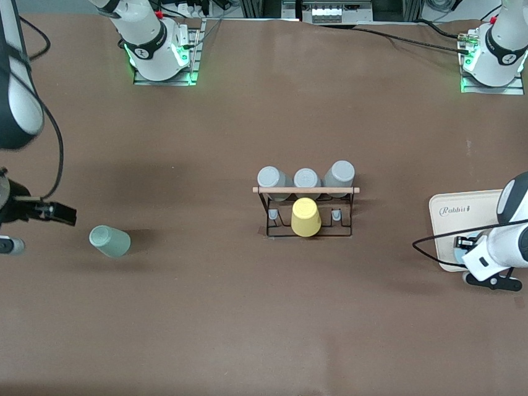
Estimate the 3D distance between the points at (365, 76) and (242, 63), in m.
0.396
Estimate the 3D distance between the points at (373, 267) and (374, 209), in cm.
16.7
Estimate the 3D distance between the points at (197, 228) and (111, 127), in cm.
43.6
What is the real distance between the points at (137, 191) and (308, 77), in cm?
61.8
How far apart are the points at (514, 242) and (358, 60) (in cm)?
84.5
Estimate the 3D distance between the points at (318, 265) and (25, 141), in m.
0.692
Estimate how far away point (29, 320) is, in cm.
103.2
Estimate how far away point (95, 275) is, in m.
1.068
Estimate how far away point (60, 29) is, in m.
1.331
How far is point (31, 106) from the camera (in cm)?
56.1
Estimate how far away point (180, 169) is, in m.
1.172
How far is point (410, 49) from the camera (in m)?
1.309
